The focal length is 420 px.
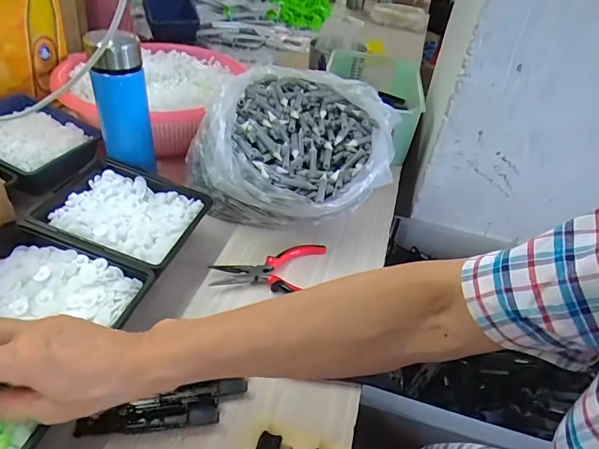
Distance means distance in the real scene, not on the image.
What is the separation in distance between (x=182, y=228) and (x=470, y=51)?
0.47 metres

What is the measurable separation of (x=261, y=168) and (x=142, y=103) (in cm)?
18.2

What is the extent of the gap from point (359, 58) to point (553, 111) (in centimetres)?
50.7

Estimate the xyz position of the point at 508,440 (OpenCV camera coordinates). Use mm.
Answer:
(241, 250, 482)

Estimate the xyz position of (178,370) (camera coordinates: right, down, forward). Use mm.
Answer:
(-86, 104, 299)

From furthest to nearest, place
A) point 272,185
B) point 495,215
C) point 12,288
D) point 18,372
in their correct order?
1. point 495,215
2. point 272,185
3. point 12,288
4. point 18,372

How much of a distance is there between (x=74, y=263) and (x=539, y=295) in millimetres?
417

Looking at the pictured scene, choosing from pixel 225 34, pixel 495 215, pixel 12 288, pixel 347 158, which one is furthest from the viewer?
pixel 225 34

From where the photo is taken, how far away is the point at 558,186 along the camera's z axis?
0.66 meters

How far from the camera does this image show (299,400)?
40.7 cm

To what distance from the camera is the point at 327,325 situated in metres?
0.30

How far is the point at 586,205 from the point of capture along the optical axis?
2.170ft

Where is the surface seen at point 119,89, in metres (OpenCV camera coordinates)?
(-0.226, -0.170, 0.525)

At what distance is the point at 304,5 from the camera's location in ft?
5.86

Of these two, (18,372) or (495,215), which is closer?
(18,372)

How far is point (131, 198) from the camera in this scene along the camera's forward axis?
53.1cm

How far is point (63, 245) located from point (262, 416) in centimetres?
27.4

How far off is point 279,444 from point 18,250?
328mm

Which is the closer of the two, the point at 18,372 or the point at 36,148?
the point at 18,372

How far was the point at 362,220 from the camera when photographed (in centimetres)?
64.0

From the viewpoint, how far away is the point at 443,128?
65.5 cm

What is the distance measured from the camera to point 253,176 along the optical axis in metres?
0.50

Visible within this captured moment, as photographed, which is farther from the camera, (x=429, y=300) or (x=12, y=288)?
(x=12, y=288)
